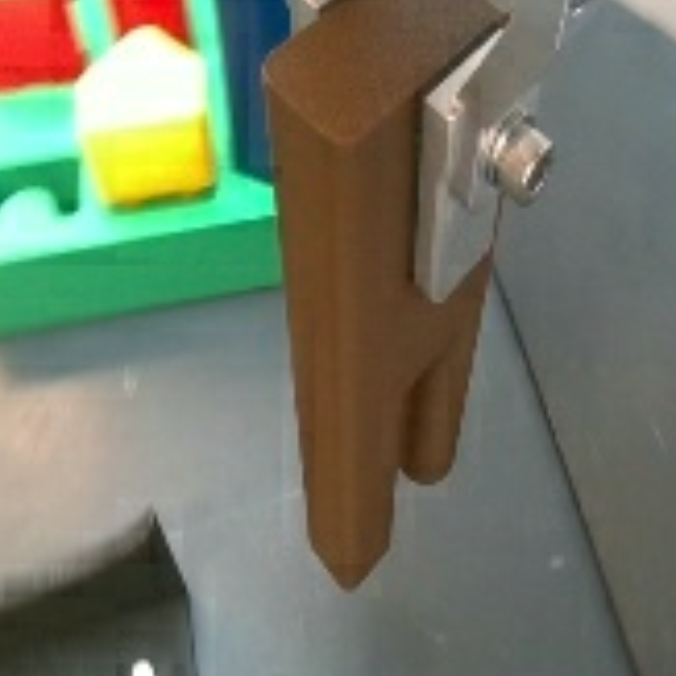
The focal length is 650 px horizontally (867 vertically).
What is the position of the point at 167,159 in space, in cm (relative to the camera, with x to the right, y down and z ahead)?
(-9.1, -7.2, 35.0)

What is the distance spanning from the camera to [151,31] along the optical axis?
39.2 cm

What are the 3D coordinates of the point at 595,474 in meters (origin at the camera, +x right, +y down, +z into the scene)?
(0.137, 0.055, 0.337)

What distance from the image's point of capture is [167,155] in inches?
13.74

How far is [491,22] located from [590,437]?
25.7cm

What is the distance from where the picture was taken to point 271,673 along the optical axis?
31.4 centimetres

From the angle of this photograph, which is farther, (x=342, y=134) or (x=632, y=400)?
(x=632, y=400)

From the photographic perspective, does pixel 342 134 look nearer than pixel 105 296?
Yes

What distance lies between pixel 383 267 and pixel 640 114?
277mm

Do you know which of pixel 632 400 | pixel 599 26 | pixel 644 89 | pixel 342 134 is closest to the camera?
pixel 342 134

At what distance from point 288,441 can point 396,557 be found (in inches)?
3.06

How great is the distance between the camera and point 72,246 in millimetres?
363

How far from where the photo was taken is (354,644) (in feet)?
1.049

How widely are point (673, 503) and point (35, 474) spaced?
1.088 ft

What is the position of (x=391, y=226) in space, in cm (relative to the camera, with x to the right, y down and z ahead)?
(1.1, -1.8, 13.5)

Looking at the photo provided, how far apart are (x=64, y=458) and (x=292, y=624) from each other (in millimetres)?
145

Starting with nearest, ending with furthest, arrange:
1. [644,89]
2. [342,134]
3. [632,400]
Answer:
1. [342,134]
2. [632,400]
3. [644,89]

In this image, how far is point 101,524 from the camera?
0.347m

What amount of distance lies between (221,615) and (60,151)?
22.7 centimetres

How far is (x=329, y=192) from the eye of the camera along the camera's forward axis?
12.4 centimetres

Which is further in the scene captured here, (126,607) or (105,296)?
(105,296)

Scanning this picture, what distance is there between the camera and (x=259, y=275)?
1.323ft

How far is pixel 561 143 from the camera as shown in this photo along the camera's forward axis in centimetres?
38.8
